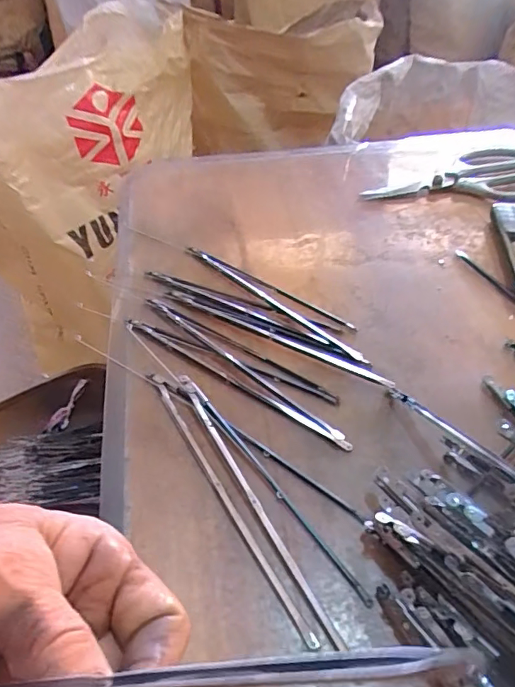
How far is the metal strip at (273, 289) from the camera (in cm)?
39.3
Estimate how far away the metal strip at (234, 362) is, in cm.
33.9
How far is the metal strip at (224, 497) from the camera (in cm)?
27.5
